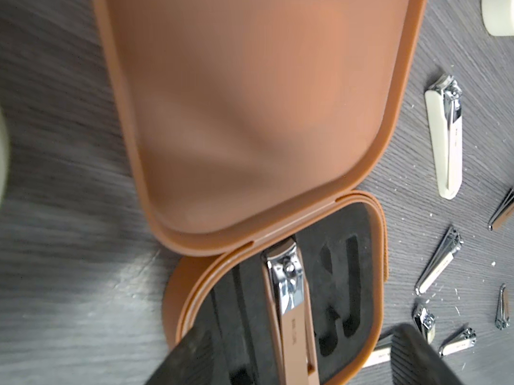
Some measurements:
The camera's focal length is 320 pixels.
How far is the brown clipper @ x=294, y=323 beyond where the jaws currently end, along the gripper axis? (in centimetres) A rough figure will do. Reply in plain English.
Along the tool axis, the brown clipper @ x=294, y=323 sits beyond the tool tip by 3 centimetres.
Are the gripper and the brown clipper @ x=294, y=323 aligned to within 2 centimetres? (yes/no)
no
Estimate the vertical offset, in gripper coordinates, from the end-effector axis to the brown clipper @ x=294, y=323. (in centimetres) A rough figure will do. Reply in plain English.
The gripper's vertical error to the brown clipper @ x=294, y=323, expressed in its own frame, is 3 centimetres down.
